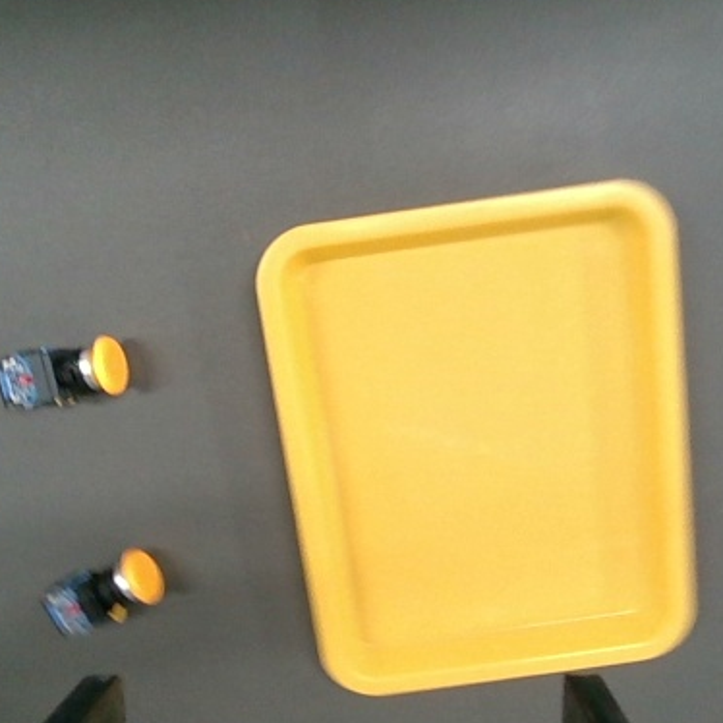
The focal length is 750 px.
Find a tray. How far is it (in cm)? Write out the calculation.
Pixel: (478, 356)
Edges: (458, 203), (525, 676)
Apparent size = √((525 − 458)² + (676 − 203)²) = 478 px
Physical size ≈ 33.1 cm
Distance = focal length × physical size / apparent size = 750 × 33.1 / 478 = 51.9 cm
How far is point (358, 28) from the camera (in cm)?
46.6
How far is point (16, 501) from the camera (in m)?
0.537
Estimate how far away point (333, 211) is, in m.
0.491
